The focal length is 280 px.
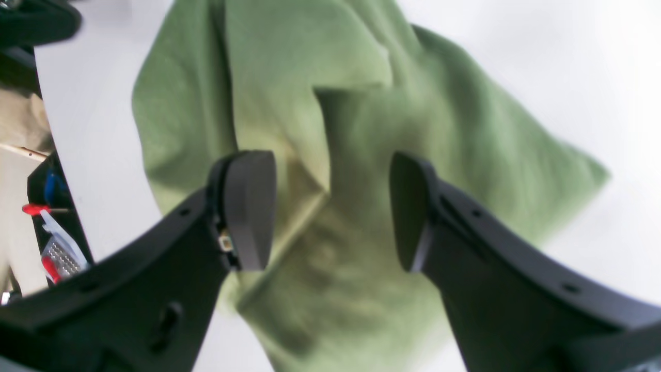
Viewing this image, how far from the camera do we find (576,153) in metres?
0.155

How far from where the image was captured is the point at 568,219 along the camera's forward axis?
153 millimetres

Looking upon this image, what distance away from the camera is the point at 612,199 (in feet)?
0.492

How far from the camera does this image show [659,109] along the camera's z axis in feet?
0.488

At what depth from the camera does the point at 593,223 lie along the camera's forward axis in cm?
15.2

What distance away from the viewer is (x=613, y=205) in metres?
0.150
